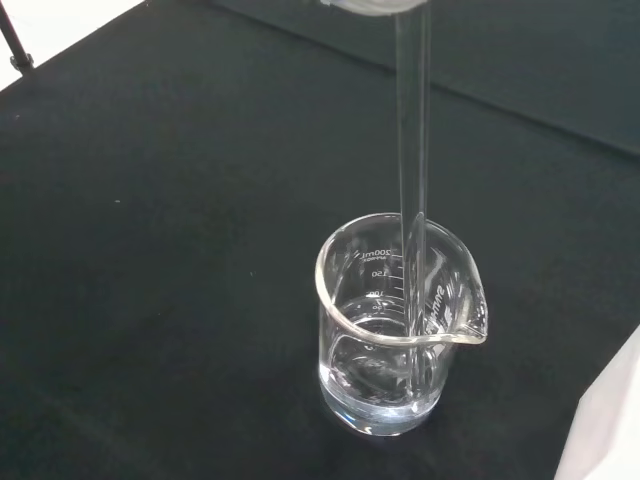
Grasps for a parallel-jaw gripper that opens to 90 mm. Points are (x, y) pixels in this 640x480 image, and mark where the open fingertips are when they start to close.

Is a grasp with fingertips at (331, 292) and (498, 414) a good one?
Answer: No

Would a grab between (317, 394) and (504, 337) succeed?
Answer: Yes

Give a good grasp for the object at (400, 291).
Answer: [[295, 295], [497, 336]]

